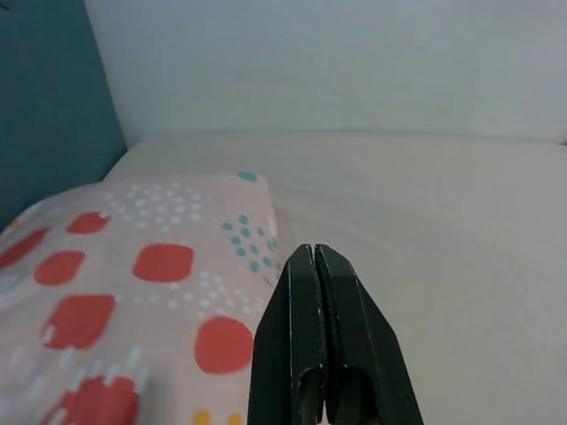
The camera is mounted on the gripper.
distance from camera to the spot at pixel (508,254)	0.541 m
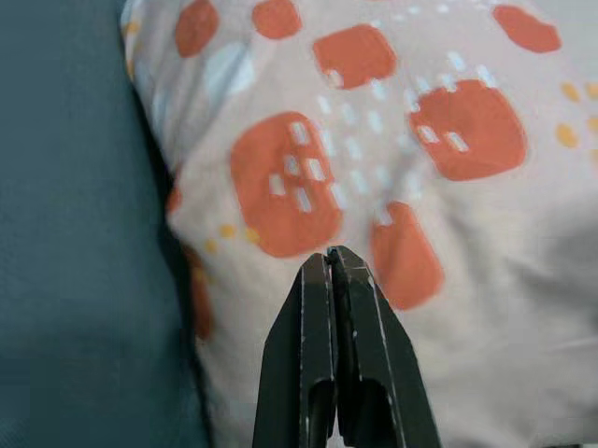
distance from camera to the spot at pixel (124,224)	0.261 m
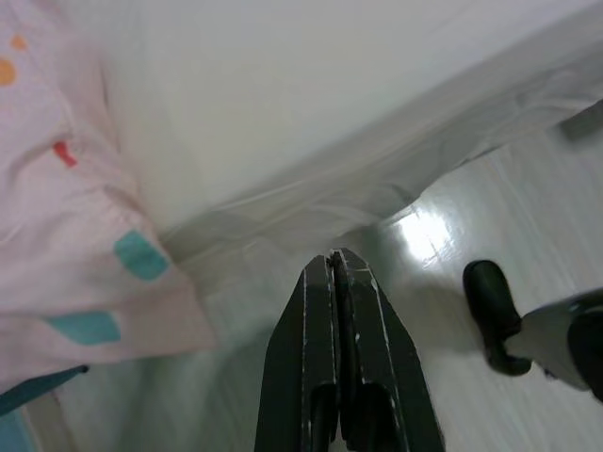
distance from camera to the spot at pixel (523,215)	0.662 m
